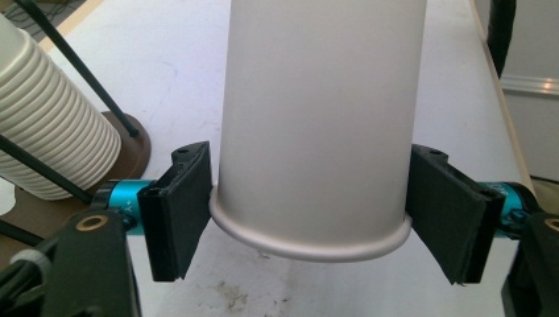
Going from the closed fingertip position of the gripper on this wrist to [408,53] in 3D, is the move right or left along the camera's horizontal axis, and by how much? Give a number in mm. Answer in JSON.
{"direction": "right", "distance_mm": 24}

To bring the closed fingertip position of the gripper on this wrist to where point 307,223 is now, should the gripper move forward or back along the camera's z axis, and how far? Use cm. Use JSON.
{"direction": "back", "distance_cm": 3.8}

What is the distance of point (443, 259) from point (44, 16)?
0.23m

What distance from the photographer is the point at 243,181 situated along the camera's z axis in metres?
0.08

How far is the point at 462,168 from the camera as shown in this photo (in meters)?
0.20

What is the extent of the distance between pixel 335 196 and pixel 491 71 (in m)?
0.27

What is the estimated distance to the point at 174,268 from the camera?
3.03 inches

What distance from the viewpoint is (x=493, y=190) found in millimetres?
71

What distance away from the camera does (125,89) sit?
0.30 meters

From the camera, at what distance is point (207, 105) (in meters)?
0.27

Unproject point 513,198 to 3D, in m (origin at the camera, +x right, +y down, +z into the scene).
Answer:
(0.063, 0.011, 0.077)

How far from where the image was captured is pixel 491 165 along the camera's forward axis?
0.20 m

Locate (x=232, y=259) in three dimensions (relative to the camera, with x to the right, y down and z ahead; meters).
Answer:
(-0.031, 0.065, 0.186)

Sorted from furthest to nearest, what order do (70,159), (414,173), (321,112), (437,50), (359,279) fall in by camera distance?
(437,50)
(70,159)
(359,279)
(414,173)
(321,112)

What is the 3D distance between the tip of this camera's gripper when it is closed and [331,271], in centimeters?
8.9

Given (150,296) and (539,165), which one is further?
(539,165)

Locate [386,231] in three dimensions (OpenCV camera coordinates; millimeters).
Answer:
(31, 21, 82)

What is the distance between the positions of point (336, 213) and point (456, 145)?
0.18 metres

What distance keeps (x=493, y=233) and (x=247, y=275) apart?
0.14 m

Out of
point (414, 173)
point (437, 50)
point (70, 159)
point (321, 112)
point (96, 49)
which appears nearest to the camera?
point (321, 112)

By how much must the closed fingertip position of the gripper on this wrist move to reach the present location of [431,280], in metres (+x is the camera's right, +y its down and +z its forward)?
(0.078, 0.063, 0.051)

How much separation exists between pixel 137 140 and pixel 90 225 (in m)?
0.19

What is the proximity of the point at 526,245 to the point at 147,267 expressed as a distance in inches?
7.82

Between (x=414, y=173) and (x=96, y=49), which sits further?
(x=96, y=49)

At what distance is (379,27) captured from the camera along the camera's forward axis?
7.0 cm

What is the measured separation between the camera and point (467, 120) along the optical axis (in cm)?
22.7

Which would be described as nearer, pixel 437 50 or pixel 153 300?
pixel 153 300
